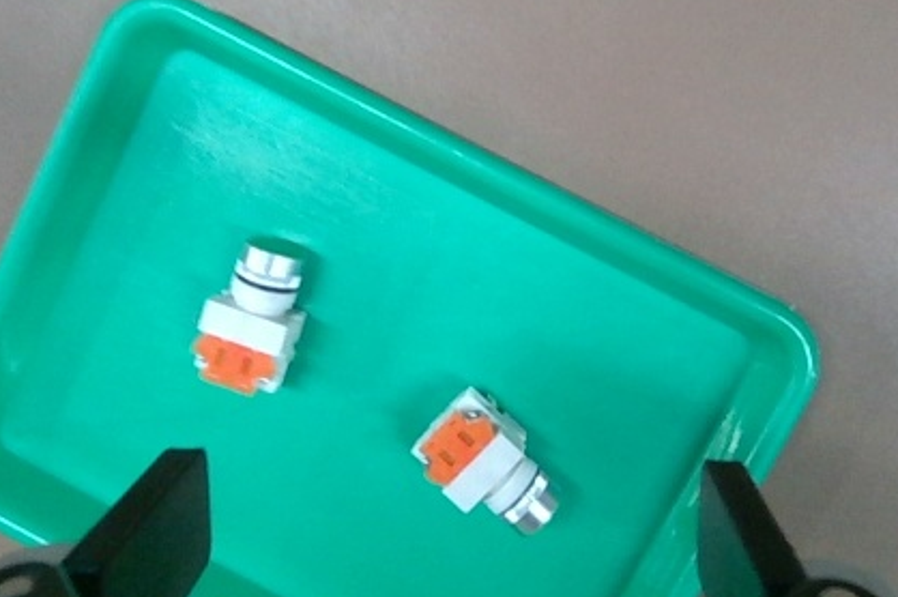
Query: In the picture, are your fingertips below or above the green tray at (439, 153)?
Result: below
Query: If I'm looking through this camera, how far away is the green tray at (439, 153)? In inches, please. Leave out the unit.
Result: 13.8
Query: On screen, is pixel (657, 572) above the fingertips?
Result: no
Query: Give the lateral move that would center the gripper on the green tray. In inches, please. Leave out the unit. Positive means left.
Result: 0.7
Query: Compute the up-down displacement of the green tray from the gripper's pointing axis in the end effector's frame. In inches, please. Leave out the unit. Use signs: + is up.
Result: 2.4
